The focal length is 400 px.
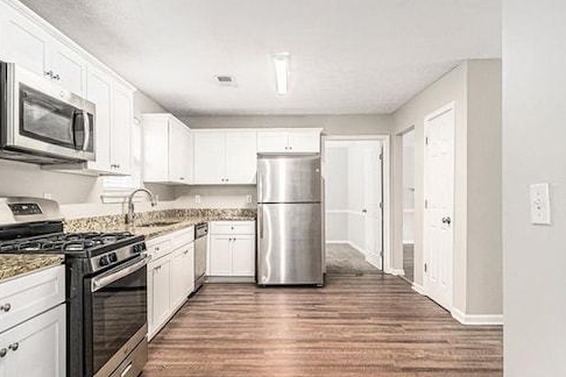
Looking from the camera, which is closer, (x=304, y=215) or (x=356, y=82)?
(x=356, y=82)

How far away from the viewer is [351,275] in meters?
5.93

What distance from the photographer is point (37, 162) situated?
100 inches

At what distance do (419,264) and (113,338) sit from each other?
3.80 metres

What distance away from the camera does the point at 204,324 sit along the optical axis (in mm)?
3621

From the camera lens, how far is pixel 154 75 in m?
4.01

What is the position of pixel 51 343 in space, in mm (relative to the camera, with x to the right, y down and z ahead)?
(-1022, 687, 1706)

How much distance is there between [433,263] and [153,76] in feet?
11.8

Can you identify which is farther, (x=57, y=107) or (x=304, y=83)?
(x=304, y=83)

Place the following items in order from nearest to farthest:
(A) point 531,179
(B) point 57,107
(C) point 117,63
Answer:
1. (A) point 531,179
2. (B) point 57,107
3. (C) point 117,63

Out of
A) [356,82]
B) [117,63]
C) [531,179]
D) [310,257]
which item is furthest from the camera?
[310,257]

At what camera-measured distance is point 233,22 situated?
2846 millimetres

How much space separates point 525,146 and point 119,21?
2.64 m

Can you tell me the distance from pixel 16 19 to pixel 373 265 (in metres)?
5.90

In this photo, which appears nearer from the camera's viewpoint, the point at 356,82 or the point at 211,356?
the point at 211,356

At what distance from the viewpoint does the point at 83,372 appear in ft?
5.95

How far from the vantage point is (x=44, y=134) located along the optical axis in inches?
83.1

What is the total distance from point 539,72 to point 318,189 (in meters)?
4.12

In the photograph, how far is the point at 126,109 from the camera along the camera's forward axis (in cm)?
344

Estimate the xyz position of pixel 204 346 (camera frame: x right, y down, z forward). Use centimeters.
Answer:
(-61, 123, 306)

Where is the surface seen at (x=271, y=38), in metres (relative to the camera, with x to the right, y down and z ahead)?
(-0.09, -1.16, 3.14)

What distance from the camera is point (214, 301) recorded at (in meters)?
4.44

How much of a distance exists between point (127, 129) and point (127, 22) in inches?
37.9
